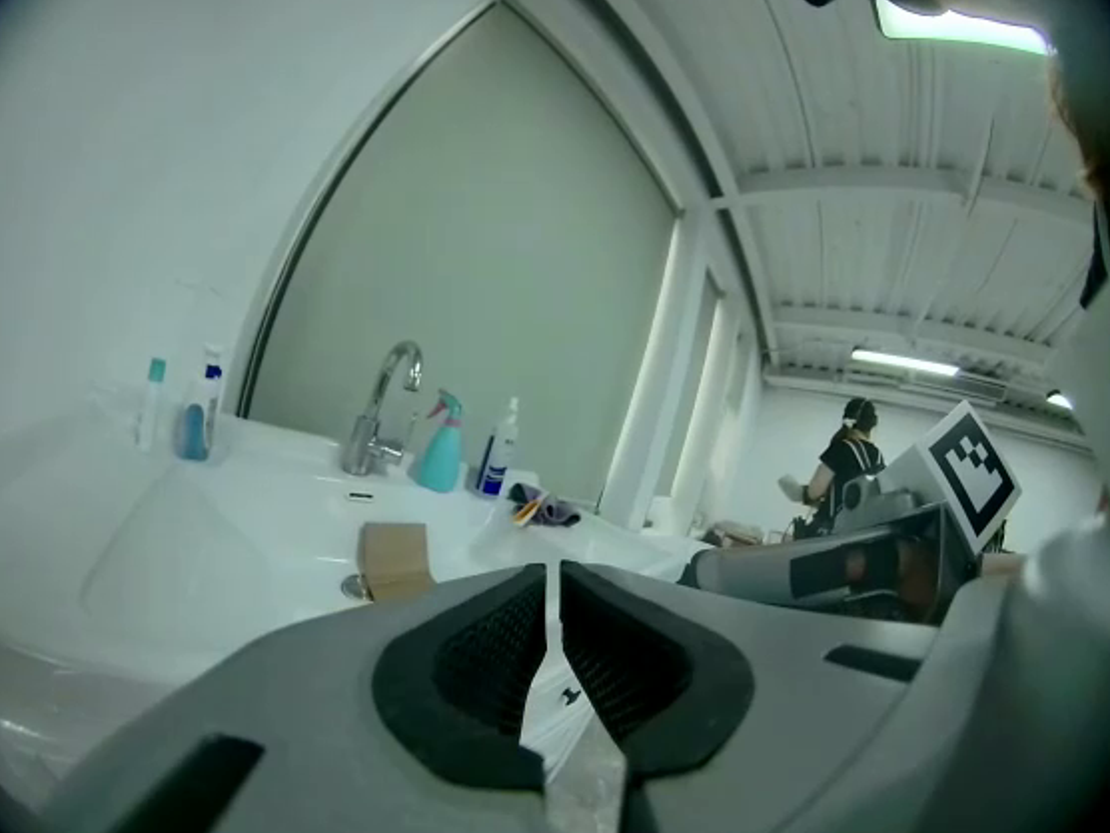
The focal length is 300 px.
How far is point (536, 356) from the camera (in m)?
1.10
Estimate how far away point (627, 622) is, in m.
0.07
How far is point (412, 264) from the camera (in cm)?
73.9
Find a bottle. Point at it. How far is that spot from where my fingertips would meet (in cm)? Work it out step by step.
Where the fingertips would meet: pixel (560, 554), depth: about 11.0 cm
Bottle: pixel (442, 464), depth: about 58.8 cm
Ahead = object depth - fingertip depth = 58.8 - 11.0 = 47.8 cm
Right of the fingertips: about -20.5 cm
Down from the fingertips: about 4.5 cm
Straight-line distance = sqrt(ahead^2 + right^2 + down^2) = sqrt(47.8^2 + (-20.5)^2 + 4.5^2) = 52.2 cm
